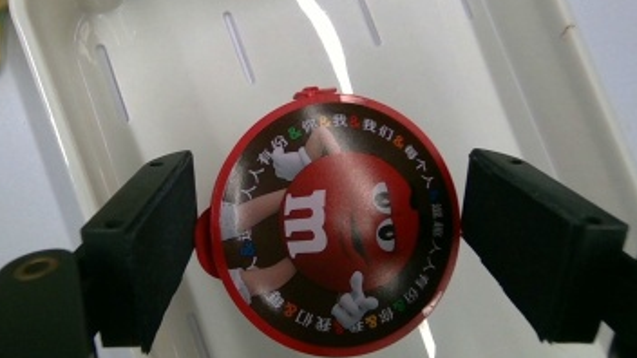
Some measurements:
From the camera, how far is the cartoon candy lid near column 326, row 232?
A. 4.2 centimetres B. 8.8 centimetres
B
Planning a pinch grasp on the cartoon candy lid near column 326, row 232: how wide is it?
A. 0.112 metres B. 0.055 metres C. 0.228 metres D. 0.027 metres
B
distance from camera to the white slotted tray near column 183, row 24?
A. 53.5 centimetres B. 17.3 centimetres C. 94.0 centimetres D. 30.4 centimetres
B
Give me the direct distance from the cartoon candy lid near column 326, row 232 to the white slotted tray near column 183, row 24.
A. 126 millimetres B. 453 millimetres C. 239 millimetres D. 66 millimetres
A
